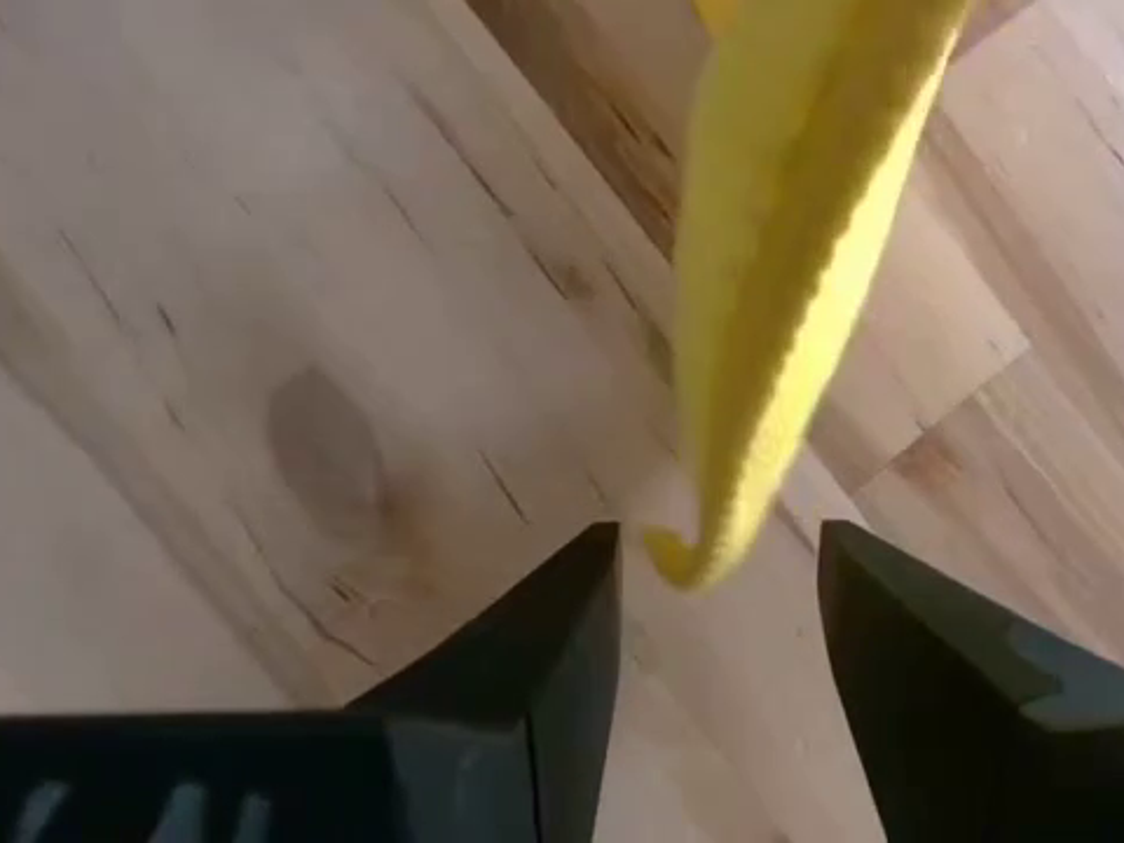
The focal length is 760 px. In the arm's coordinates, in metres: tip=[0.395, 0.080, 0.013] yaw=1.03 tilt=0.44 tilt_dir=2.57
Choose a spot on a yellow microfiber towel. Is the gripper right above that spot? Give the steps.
Yellow microfiber towel: pixel (848, 90)
Spot straight below the gripper: (730, 555)
Offset right in the image ~ 0.006 m
Offset up in the image ~ 0.046 m
Image right, in the arm's axes = (cos(yaw), sin(yaw)) = (cos(1.03), sin(1.03)) = (0.515, 0.857)
Image up, in the arm's axes = (-sin(yaw), cos(yaw)) = (-0.857, 0.515)
Move = offset right * image right + offset up * image up = 0.006 * (0.515, 0.857) + 0.046 * (-0.857, 0.515) = (-0.036, 0.029) m
Target = tip + move = (0.395, 0.080) + (-0.036, 0.029) = (0.359, 0.109) m
Distance to move = sqrt((-0.036)**2 + 0.029**2) = 0.046 m
Lined up (within 0.02 m)? 0.046 >= 0.02, so no
